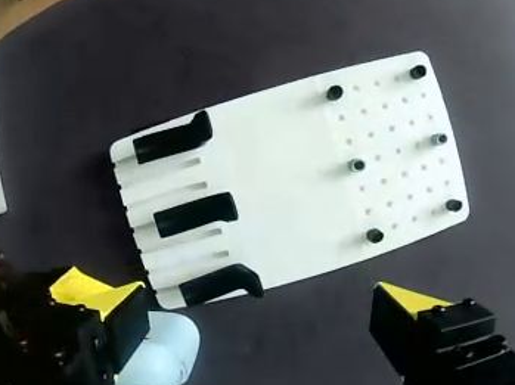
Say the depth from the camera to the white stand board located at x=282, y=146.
approx. 24.8 centimetres
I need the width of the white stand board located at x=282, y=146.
approx. 15.9 centimetres
